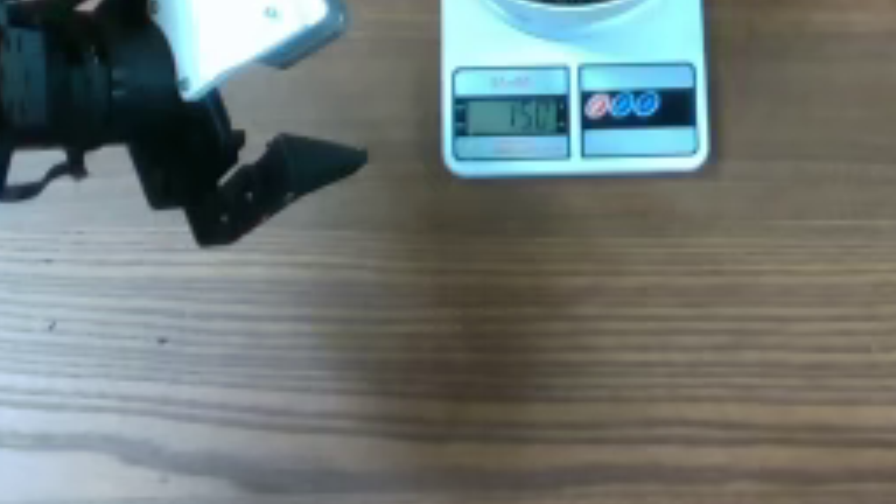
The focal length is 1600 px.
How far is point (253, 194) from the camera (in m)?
0.693
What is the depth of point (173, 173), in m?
0.696
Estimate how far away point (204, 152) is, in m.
0.680
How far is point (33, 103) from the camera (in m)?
0.591
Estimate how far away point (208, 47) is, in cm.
69.9
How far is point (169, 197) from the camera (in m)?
0.700
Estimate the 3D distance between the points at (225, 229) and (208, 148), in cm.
4.6
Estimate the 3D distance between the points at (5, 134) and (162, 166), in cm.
12.9
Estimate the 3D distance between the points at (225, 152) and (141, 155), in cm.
5.6
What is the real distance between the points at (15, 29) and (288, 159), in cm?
14.6
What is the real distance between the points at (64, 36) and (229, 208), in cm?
10.5
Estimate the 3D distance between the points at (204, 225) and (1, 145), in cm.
15.6
